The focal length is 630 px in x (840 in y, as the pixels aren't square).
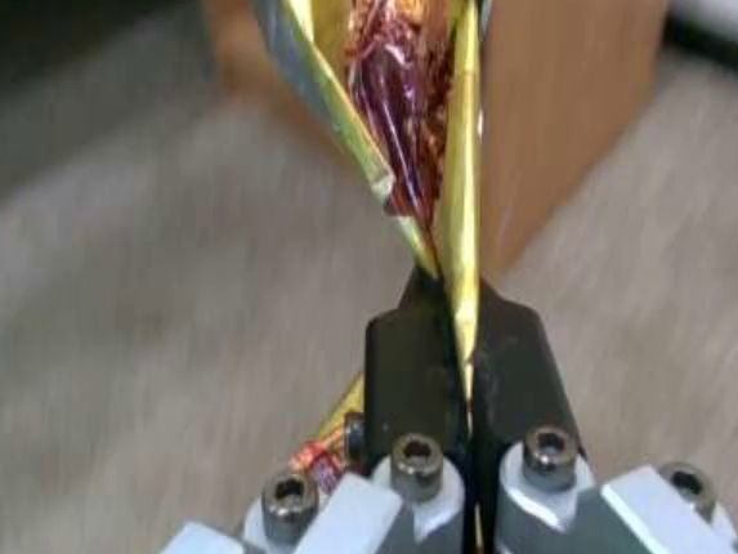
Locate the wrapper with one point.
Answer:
(381,30)

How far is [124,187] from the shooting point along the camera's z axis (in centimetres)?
68.1

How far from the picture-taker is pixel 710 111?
2.195 ft

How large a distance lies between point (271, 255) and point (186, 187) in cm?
13.7

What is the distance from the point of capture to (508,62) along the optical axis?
1.496 feet

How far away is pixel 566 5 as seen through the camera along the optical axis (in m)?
0.491

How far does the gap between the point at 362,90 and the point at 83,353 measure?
1.616ft

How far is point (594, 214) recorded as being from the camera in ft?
1.947

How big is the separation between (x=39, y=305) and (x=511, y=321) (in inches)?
22.46

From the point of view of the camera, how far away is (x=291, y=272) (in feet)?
1.909

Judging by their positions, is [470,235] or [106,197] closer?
[470,235]

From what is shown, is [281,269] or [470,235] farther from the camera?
[281,269]

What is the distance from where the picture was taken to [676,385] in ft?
1.547

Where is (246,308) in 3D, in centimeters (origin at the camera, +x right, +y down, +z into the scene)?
(-10.8, 2.2, 56.0)

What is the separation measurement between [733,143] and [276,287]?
476 millimetres

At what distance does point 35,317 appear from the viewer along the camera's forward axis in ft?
1.891

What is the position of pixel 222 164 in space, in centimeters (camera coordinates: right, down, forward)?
(-16.0, -9.2, 69.2)

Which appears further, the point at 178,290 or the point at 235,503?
the point at 178,290
